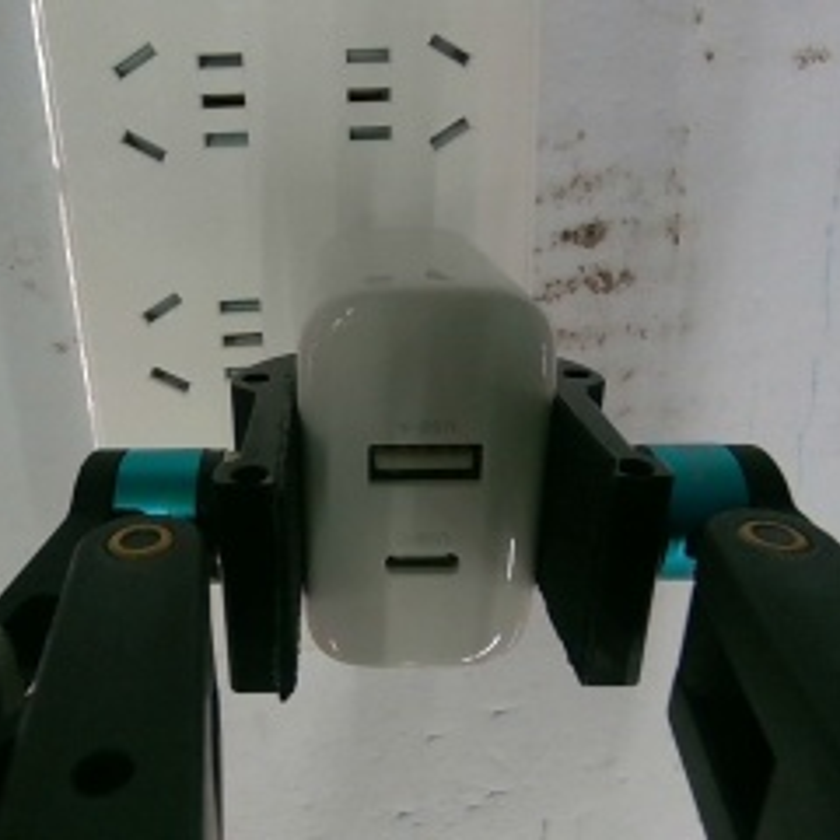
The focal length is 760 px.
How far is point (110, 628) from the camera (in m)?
0.062
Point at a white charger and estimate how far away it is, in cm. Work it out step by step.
Position in the image: (425, 341)
Endpoints: (306, 448), (544, 448)
Span in pixels = 544 - 306 = 238 px
Physical span ~ 3.0 cm
Distance from the camera = focal length * physical span / span in pixels = 760 * 3.0 / 238 = 9.6 cm
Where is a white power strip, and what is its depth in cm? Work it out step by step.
Position in the image: (271, 124)
Endpoints: (68, 224), (530, 224)
Span in pixels = 530 - 68 = 462 px
Physical span ~ 8.6 cm
Distance from the camera = focal length * physical span / span in pixels = 760 * 8.6 / 462 = 14.1 cm
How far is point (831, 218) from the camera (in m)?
0.178
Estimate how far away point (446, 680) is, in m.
0.208
